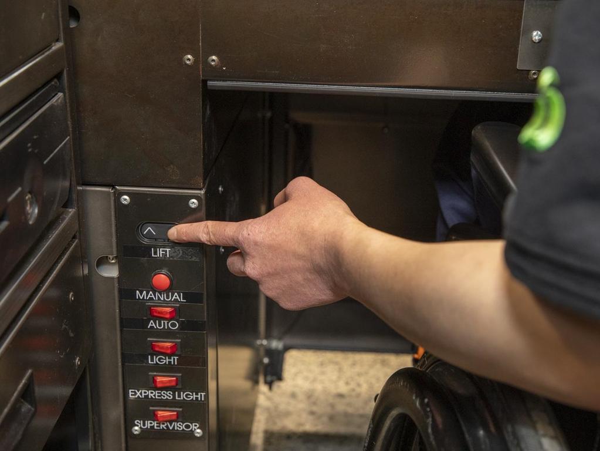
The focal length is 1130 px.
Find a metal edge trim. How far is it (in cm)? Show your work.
Position in the image: (368, 91)
Edge pixels: (207, 84), (533, 97)
Span in the image = sqrt((533 - 207)^2 + (97 - 84)^2) = 326 px
Real span ≈ 40.0 cm
Distance = focal length * real span / span in the image = 1130 * 40.0 / 326 = 138.7 cm
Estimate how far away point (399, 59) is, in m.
1.36
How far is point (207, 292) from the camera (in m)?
1.50
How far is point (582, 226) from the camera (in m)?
0.92
